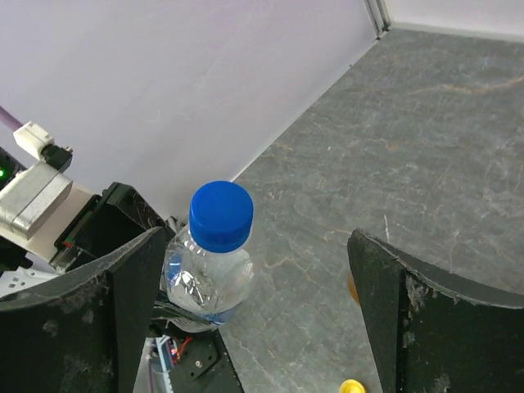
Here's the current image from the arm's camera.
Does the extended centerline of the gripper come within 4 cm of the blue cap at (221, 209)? Yes
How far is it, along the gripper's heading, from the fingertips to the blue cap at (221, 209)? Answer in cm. Approx. 1.0 cm
